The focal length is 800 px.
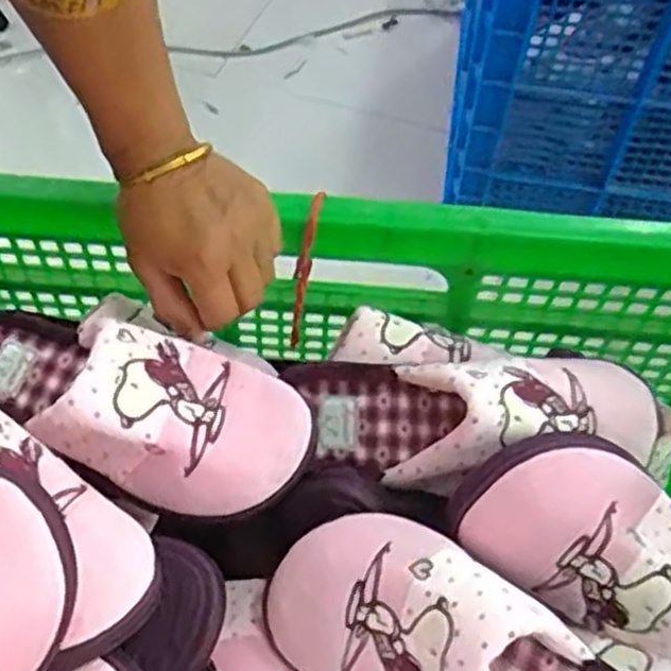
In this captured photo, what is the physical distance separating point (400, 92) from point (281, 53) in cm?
25.2

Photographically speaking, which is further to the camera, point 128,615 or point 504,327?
point 504,327

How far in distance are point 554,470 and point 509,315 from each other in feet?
0.530

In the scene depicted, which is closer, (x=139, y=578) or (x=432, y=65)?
(x=139, y=578)

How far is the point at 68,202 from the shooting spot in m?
0.534

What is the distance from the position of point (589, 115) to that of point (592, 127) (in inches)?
0.86

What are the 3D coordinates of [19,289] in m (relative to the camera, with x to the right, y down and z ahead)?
(-0.241, -0.035, 0.597)

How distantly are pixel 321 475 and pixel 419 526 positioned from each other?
0.256 ft

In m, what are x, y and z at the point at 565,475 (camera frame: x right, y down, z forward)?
(0.127, 0.077, 0.451)

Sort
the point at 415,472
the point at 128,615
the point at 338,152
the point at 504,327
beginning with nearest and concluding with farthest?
the point at 128,615
the point at 415,472
the point at 504,327
the point at 338,152

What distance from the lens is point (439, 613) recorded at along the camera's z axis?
405 mm

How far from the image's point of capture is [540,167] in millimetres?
1090

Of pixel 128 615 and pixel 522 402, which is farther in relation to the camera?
pixel 522 402

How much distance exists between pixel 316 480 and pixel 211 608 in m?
0.102

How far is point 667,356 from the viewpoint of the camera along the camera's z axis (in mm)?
610

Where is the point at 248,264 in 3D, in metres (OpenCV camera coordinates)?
(-0.054, -0.044, 0.495)

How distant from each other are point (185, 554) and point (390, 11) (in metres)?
1.321

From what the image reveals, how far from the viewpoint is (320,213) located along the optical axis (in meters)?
0.528

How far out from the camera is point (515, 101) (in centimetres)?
101.1

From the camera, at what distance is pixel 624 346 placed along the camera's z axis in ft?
1.979

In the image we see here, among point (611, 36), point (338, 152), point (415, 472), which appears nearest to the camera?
point (415, 472)

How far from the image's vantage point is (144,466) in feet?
1.514

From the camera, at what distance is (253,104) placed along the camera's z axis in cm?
142.5
